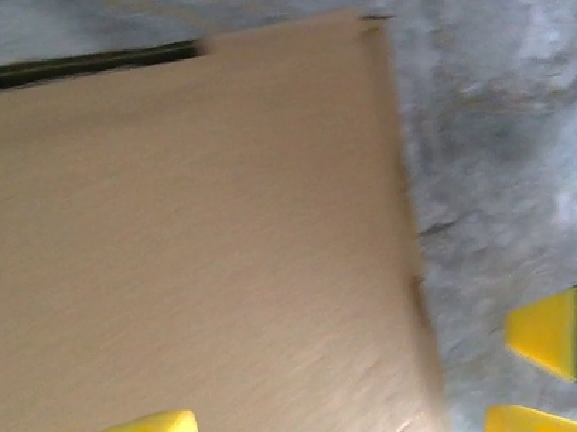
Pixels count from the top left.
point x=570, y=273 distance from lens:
303 millimeters
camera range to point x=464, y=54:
253 millimeters
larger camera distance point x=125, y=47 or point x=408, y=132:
point x=408, y=132
